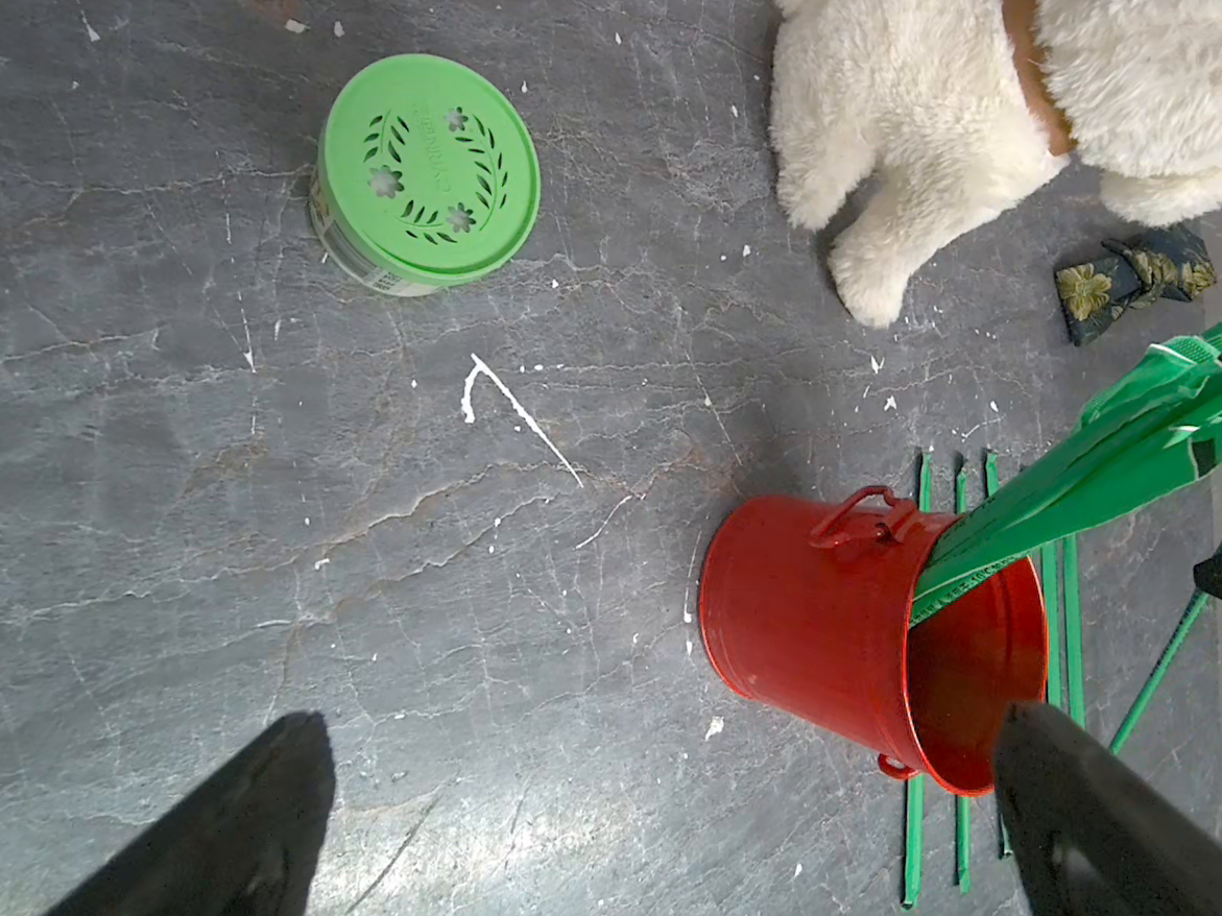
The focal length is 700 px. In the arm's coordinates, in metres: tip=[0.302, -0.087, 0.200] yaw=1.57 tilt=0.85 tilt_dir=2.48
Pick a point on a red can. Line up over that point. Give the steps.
Red can: at (816, 608)
Spot straight below the gripper: (365, 594)
Offset right in the image ≈ 0.147 m
Offset up in the image ≈ -0.009 m
Image right, in the arm's axes = (cos(yaw), sin(yaw)) = (cos(1.57), sin(1.57)) = (0.001, 1.000)
Image up, in the arm's axes = (-sin(yaw), cos(yaw)) = (-1.000, 0.001)
Move = offset right · image right + offset up · image up = 0.147 · (0.001, 1.000) + (-0.009) · (-1.000, 0.001) = (0.009, 0.147) m
Target = tip + move = (0.302, -0.087) + (0.009, 0.147) = (0.311, 0.060) m
Length of the move = √(0.009² + 0.147²) = 0.147 m
Lined up before the move (within 0.02 m)? 0.147 ≥ 0.02, so no
